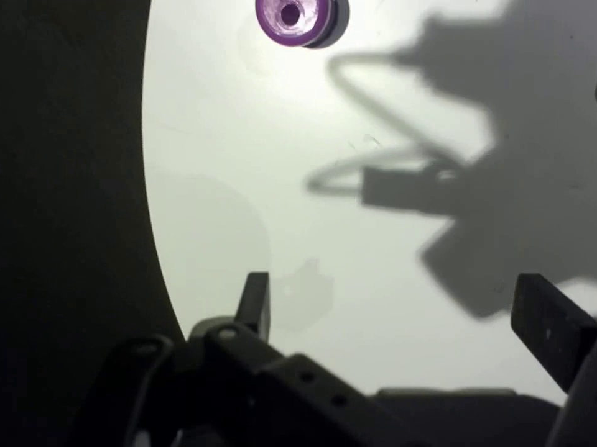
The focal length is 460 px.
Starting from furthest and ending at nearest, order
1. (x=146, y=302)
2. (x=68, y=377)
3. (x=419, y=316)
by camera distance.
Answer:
1. (x=68, y=377)
2. (x=146, y=302)
3. (x=419, y=316)

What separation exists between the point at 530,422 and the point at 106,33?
1.335m

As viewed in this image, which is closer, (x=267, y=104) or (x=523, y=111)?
(x=523, y=111)

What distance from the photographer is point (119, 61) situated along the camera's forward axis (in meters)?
1.211

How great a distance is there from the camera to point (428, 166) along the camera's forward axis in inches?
13.80

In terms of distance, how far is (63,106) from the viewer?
1.287 meters

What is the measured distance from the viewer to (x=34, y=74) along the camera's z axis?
1266mm

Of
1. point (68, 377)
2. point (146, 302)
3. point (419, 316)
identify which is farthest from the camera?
point (68, 377)

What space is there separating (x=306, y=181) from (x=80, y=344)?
5.067 feet

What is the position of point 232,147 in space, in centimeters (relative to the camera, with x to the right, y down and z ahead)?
(-5.4, -6.3, 37.7)

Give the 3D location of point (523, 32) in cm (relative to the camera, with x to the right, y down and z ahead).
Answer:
(15.1, -12.9, 30.5)

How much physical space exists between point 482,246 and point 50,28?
127.5 cm

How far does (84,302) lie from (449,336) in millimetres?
1439

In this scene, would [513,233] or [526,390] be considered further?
[526,390]

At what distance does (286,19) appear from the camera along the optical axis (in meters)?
0.277

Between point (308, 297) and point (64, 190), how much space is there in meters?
1.222

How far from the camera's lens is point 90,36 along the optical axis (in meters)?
1.198

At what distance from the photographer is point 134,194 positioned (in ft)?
4.439

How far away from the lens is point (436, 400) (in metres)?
0.094

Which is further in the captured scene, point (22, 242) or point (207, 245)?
point (22, 242)

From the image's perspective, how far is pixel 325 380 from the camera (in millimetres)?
90

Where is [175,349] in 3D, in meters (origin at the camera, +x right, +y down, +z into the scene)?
(-0.031, 0.032, 0.115)

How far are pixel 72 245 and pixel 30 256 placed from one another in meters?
0.170
